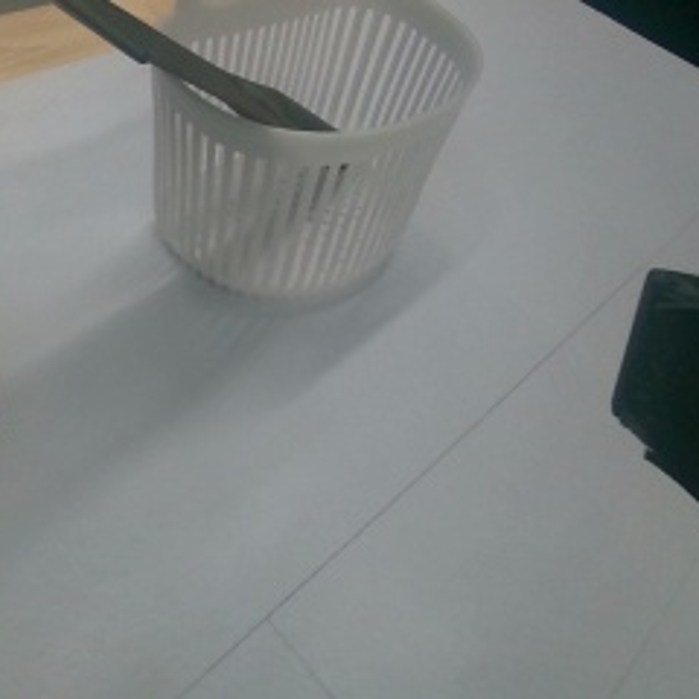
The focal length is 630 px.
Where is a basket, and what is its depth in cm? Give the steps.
Location: (286, 205)
Edge pixels: (155, 149), (438, 149)
Span in pixels = 438 - 155 = 283 px
Actual span ≈ 11.0 cm
Depth = focal length * actual span / span in pixels = 630 * 11.0 / 283 = 24.5 cm
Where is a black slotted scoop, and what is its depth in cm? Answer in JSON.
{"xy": [115, 30], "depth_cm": 14.2}
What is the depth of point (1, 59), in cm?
39.3
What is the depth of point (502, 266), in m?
0.323
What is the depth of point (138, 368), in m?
0.252
